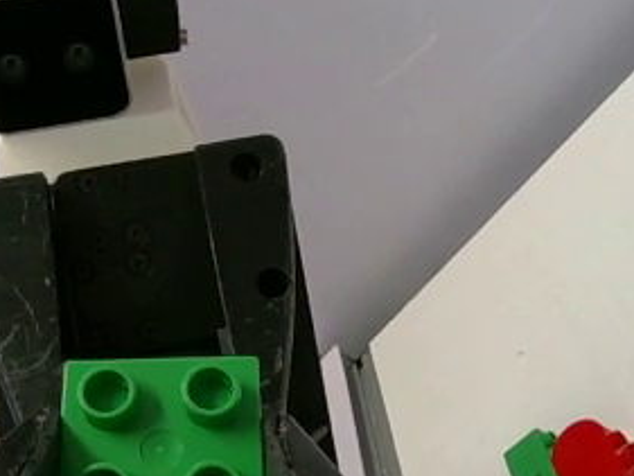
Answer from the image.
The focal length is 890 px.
Between the spot at pixel (28, 298) and the spot at pixel (538, 147), the object deeper in the scene is the spot at pixel (538, 147).
In the depth comparison of the spot at pixel (1, 382) and the spot at pixel (470, 310), the closer one is the spot at pixel (1, 382).
distance from the spot at pixel (474, 459) to the spot at pixel (28, 298) is roughly 49.4 centimetres
The real-world distance between the spot at pixel (470, 310) and the spot at pixel (538, 147) is approximately 16.2 centimetres.
Behind the spot at pixel (474, 459), at a greater camera distance, sits the spot at pixel (380, 109), by 12.6 centimetres.
